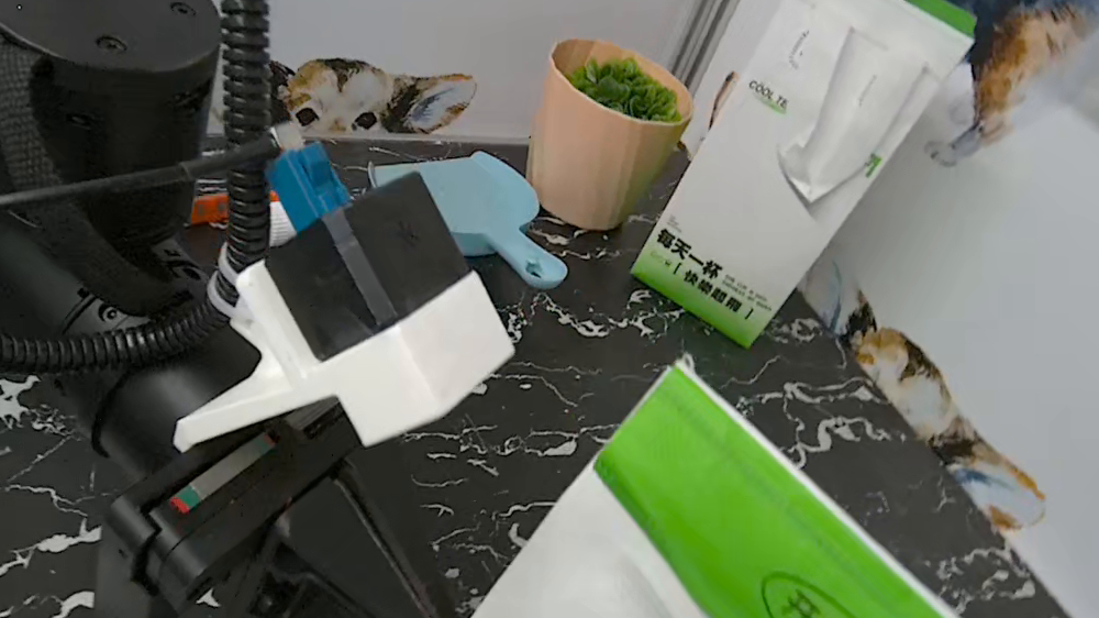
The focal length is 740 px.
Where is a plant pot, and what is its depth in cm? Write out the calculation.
Pixel: (597, 152)
Opposite edges: (536, 117), (667, 156)
Apparent span = √((667 − 536)² + (156 − 117)²) = 137 px
Actual span ≈ 11.8 cm
Depth = focal length × actual span ÷ apparent span = 740 × 11.8 ÷ 137 = 63.7 cm
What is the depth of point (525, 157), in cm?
75.2
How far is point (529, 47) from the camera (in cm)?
78.4
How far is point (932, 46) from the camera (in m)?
0.487
